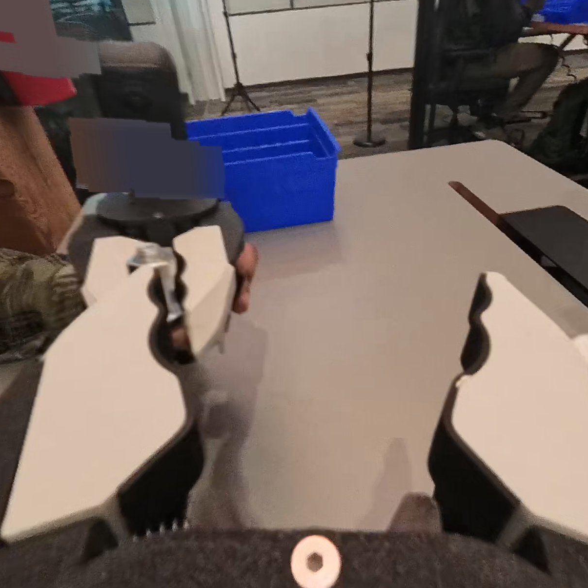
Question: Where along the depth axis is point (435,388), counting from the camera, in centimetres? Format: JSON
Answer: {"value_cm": 31.5}

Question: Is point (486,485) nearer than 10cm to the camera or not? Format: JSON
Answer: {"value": true}

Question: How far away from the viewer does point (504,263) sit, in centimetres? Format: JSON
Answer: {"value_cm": 43.4}

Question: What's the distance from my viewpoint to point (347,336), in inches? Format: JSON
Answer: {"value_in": 14.7}

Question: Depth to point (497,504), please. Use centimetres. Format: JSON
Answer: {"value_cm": 6.0}

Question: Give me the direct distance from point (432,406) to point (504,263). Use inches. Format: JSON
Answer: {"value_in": 8.8}

